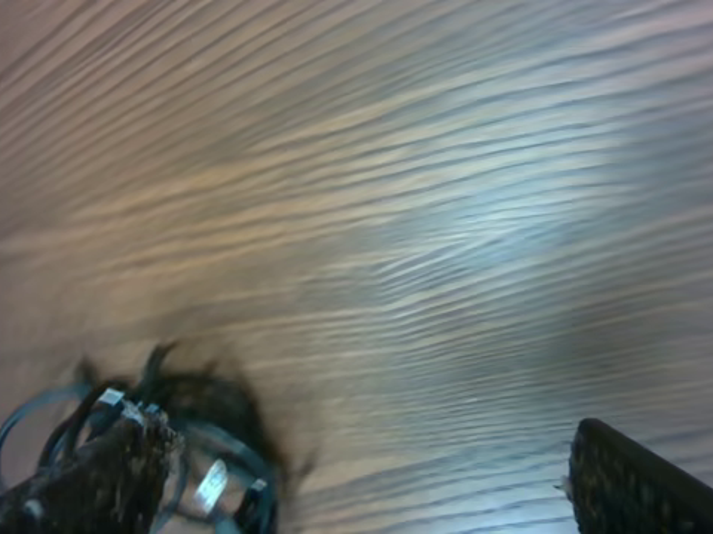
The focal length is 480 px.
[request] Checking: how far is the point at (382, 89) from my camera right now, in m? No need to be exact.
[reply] 0.22 m.
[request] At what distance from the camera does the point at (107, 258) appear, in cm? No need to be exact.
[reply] 29 cm.
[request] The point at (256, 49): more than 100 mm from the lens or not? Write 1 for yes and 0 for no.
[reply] 1
